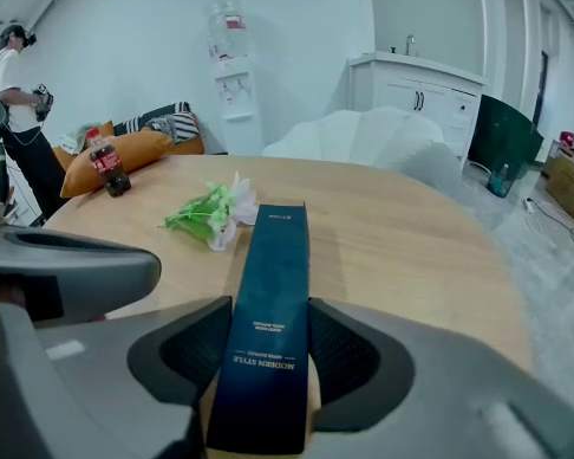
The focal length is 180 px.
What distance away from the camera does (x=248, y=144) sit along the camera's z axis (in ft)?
3.984

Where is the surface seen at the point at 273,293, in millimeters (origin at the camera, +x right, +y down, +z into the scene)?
(-8, 38, 103)

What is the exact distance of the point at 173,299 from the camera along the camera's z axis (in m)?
0.138

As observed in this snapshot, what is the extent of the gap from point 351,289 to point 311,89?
5.143 ft

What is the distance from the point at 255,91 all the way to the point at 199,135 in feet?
2.176

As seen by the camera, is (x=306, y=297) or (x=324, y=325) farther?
(x=306, y=297)

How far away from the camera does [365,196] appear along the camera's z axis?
0.229m

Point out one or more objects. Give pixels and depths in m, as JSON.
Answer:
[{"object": "box", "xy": [268, 316], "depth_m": 0.097}]

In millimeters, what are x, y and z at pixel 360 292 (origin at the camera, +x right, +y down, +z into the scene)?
(59, 51, 137)

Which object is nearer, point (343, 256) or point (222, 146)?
point (343, 256)

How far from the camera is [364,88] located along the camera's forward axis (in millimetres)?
929

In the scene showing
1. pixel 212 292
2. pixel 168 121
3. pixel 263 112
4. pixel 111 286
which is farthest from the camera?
pixel 263 112

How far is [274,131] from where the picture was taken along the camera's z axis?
1.434 metres

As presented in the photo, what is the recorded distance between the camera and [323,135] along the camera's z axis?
87.4cm

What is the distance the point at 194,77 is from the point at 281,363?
5.946ft

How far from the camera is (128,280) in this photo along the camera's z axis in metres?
0.068

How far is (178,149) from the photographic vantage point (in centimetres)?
108.9

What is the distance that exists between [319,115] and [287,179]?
4.574 ft
